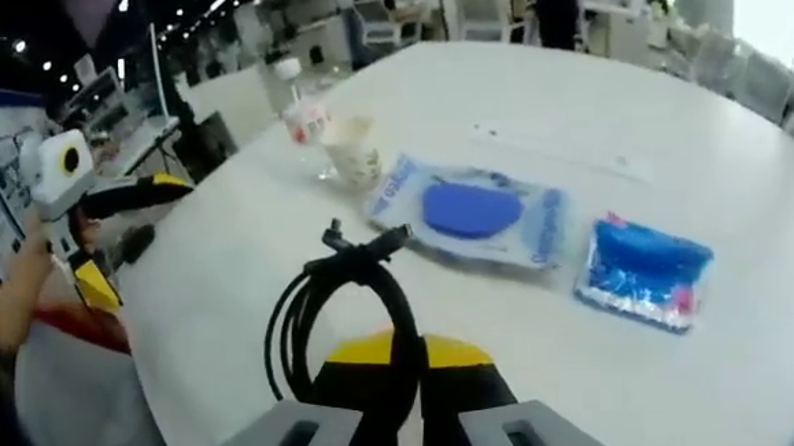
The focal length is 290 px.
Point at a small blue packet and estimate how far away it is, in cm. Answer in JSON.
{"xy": [642, 273], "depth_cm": 19.1}
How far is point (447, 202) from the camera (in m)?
0.31
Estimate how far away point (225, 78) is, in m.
1.67
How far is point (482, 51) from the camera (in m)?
0.78
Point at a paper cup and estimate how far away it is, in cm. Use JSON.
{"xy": [346, 137], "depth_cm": 34.2}
